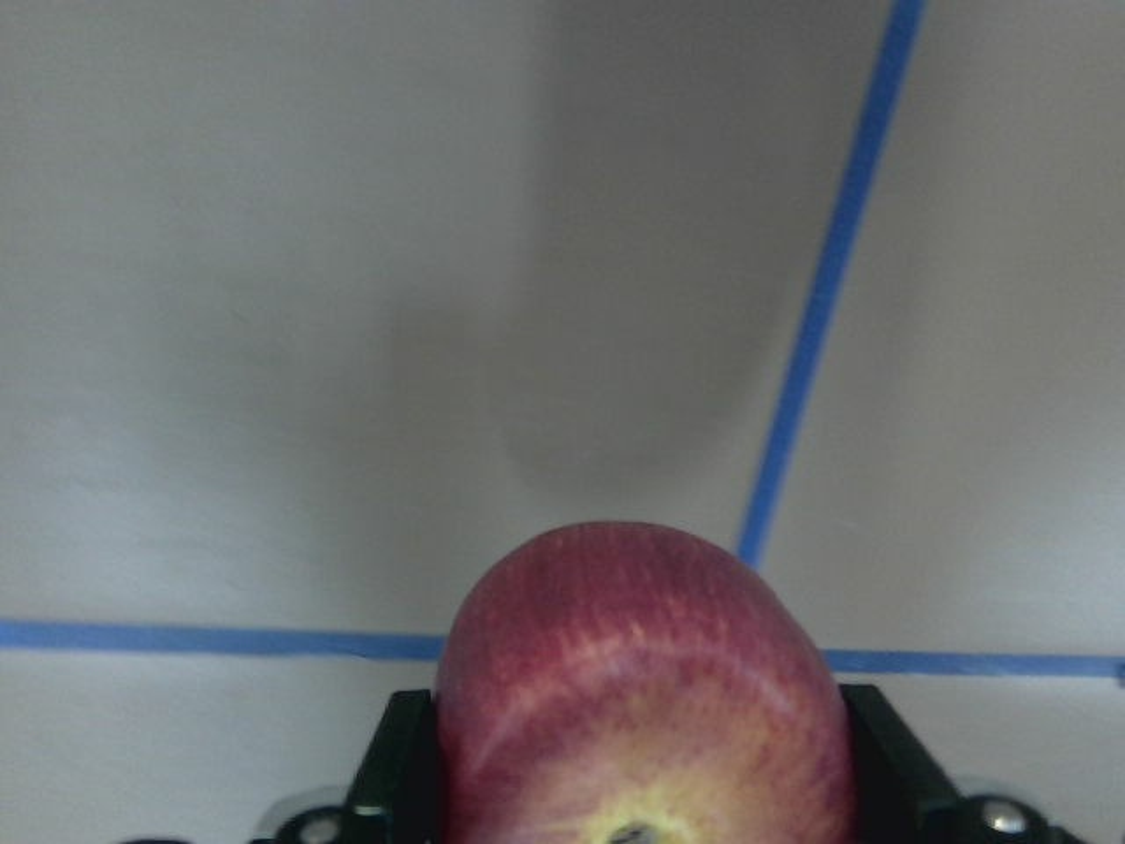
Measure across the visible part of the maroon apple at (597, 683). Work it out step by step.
Actual size ≈ 6.8 cm
Opposite edges: (436, 683), (834, 683)
Size in pixels = 834 - 436 = 398 px
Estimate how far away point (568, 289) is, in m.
0.24
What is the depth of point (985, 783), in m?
0.34
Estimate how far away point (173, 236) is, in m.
0.21
